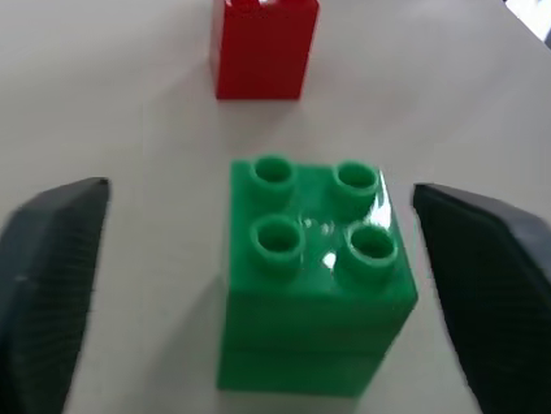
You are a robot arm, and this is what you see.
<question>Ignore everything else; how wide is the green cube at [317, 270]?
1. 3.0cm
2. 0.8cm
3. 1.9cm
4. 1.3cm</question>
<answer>1. 3.0cm</answer>
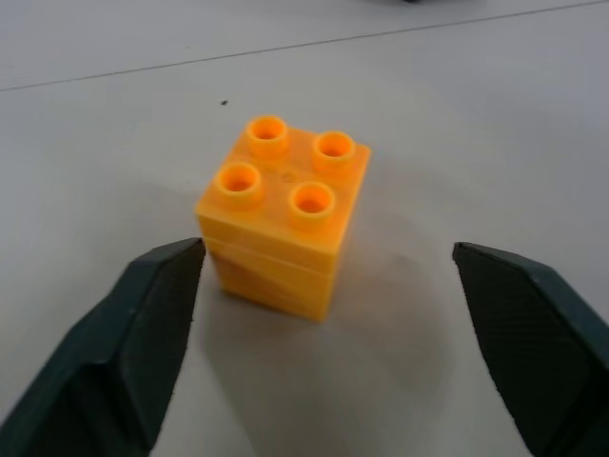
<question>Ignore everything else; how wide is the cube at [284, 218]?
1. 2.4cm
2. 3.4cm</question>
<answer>2. 3.4cm</answer>
